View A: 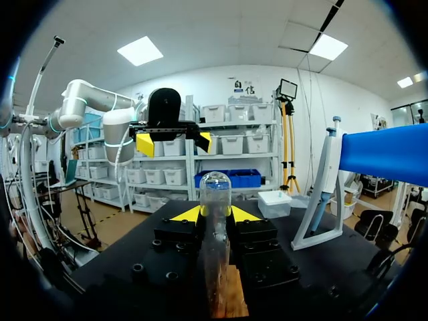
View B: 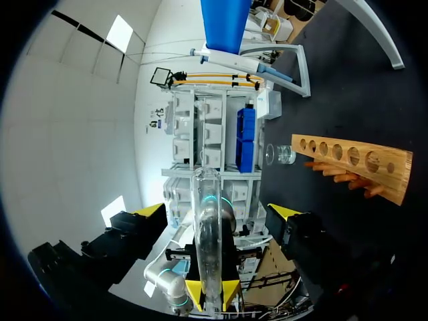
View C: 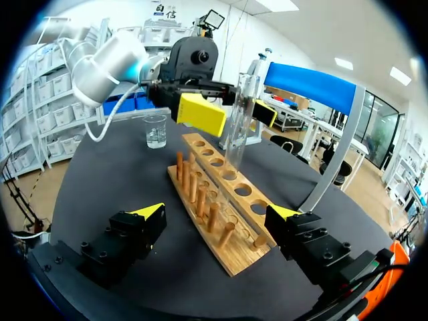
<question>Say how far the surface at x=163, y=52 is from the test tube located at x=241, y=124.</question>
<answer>1.72 m</answer>
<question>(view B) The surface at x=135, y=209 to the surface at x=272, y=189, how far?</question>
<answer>2.83 m</answer>
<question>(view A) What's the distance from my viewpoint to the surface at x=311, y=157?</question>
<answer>2.11 m</answer>
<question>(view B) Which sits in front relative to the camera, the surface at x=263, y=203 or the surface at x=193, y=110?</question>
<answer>the surface at x=263, y=203</answer>
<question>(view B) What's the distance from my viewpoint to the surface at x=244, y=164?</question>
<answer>1.82 m</answer>
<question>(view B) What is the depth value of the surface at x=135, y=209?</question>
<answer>2.43 m</answer>
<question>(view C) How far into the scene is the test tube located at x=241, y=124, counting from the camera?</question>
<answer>0.14 m</answer>
